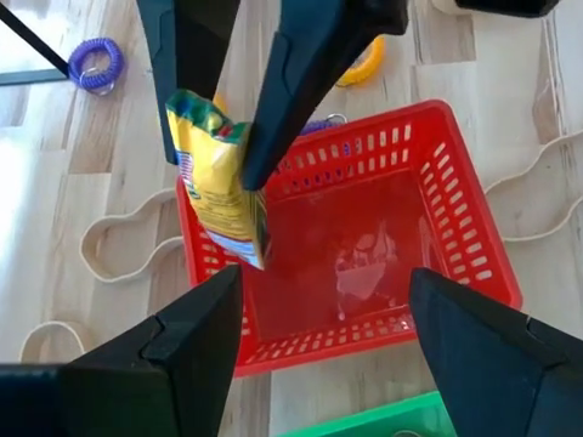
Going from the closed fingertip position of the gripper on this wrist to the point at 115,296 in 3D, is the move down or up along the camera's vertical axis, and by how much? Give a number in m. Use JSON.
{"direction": "down", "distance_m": 0.035}

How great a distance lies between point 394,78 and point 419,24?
4.6cm

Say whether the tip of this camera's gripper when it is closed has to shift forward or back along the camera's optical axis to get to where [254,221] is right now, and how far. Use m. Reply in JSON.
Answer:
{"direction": "forward", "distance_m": 0.038}

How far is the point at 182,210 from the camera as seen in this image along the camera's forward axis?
0.215m

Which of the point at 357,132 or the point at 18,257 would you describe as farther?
the point at 18,257

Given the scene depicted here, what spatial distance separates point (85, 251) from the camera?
0.273m

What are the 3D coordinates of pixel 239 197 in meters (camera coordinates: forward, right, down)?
(0.137, -0.018, -0.007)

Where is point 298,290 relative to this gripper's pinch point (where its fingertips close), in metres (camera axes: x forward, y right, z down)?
(0.138, -0.005, 0.026)

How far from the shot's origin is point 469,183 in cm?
18.9

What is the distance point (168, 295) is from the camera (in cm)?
26.5

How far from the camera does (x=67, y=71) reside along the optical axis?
1.058ft

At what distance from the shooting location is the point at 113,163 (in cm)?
30.0

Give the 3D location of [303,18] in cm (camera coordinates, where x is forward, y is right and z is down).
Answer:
(11.0, 0.3, -5.6)

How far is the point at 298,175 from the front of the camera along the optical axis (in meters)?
0.238

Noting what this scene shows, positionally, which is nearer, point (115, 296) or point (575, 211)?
point (575, 211)

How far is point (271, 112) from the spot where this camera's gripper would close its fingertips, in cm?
5.7

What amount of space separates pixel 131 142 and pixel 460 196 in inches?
9.34

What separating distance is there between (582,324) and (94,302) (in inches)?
12.03

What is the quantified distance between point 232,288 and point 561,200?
227mm

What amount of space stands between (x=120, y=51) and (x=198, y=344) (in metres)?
0.320

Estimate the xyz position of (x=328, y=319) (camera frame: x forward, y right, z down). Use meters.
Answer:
(0.240, 0.023, 0.062)

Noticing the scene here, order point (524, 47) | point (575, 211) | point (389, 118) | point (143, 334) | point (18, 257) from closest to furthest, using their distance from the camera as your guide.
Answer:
1. point (143, 334)
2. point (389, 118)
3. point (575, 211)
4. point (524, 47)
5. point (18, 257)

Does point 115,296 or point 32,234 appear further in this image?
point 32,234

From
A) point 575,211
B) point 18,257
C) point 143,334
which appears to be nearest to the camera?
point 143,334

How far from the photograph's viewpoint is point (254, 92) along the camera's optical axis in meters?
0.292

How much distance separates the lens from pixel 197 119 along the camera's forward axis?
0.129 meters

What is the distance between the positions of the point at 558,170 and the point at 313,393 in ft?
0.658
